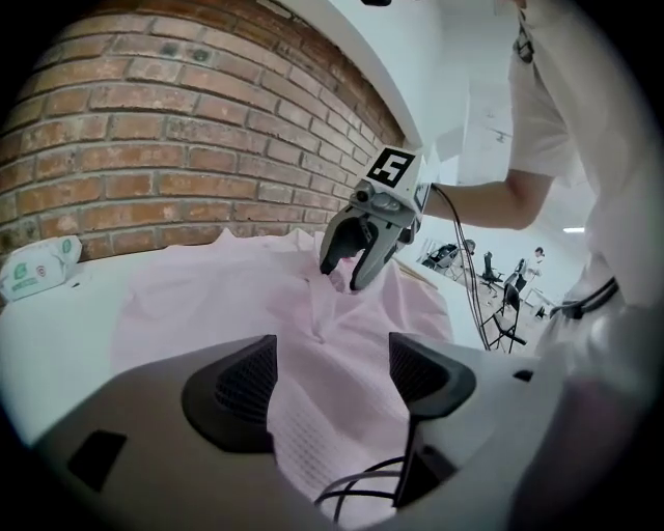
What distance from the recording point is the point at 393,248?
0.649 ft

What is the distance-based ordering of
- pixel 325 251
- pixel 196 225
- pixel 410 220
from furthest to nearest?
pixel 196 225 → pixel 325 251 → pixel 410 220

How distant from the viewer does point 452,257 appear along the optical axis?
6.377 feet

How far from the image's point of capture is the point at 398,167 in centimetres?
17.0

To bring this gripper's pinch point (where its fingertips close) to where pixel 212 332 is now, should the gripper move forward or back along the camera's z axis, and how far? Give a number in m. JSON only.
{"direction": "forward", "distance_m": 0.029}

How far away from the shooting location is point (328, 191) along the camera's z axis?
1.888 ft

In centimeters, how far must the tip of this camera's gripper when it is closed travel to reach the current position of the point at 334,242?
14.8

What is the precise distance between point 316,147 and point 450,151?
1054 millimetres

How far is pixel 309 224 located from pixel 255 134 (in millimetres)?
346

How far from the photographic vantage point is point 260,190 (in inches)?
15.17

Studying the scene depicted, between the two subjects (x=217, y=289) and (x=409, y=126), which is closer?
(x=217, y=289)

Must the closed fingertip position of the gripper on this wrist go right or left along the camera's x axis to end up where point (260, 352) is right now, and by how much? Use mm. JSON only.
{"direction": "left", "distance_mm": 43}

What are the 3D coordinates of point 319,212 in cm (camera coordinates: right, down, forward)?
(-5.3, -19.2, 59.0)

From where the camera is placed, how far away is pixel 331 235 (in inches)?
9.27

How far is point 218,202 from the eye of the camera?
0.32 metres

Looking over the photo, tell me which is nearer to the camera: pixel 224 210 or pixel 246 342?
pixel 246 342

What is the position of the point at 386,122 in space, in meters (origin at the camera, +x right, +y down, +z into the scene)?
(0.277, -0.714, 0.625)

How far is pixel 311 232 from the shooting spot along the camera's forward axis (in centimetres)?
61.0

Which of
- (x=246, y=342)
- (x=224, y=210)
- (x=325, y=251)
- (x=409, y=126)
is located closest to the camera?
(x=246, y=342)

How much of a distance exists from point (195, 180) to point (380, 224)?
38.8 cm

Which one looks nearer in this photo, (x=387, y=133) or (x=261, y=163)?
(x=261, y=163)

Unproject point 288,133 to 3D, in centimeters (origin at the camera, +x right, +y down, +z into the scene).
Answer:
(-12.2, -35.8, 35.6)

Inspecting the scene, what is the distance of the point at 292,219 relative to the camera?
50.9 cm

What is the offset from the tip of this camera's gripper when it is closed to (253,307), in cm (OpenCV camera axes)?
(-11.3, 0.8, 8.1)

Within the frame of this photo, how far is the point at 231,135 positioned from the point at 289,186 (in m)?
0.22

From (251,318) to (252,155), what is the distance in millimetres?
382

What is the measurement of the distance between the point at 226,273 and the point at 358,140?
681 mm
